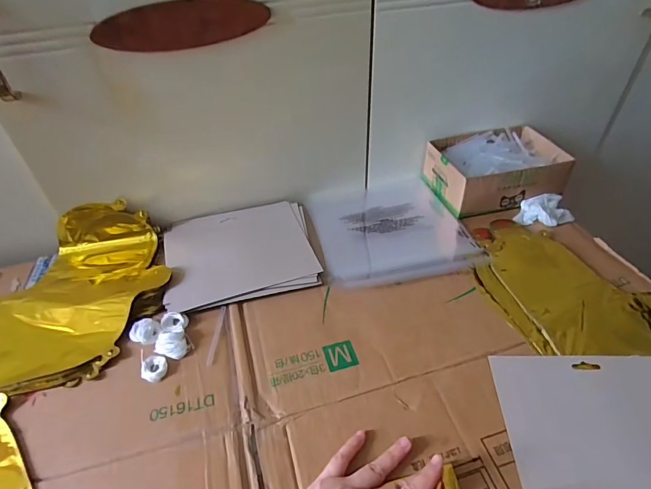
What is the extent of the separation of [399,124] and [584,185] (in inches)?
32.82

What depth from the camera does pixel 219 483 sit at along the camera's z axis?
35.8 centimetres

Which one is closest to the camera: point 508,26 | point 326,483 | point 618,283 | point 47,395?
point 326,483

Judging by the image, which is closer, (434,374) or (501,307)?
(434,374)

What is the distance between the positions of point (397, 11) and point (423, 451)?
54.2cm

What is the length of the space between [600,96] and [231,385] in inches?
30.10

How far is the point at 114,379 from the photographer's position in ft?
1.444

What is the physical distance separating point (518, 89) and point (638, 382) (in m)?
0.469

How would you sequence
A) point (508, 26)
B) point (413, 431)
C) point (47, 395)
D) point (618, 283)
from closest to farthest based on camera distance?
point (413, 431), point (47, 395), point (618, 283), point (508, 26)

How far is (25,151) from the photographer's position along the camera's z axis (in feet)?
1.654

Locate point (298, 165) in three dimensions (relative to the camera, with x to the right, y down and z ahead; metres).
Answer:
(-0.046, -0.133, 0.683)

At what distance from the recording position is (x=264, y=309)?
502 mm

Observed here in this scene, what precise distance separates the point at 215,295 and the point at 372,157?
34.6 centimetres

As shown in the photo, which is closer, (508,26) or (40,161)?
(40,161)

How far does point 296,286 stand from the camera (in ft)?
1.714

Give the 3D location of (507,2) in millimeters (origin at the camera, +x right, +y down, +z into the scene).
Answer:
(251, -334, 559)

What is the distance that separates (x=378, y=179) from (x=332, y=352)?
351mm

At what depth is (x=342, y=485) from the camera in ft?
1.105

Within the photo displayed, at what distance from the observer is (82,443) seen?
1.277 ft

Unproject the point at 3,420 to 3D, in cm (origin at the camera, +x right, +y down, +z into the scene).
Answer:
(-32.3, 17.7, 40.6)

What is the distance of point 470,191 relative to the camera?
0.589 metres

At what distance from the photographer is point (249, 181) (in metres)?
0.674

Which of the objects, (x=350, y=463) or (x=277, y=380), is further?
(x=277, y=380)
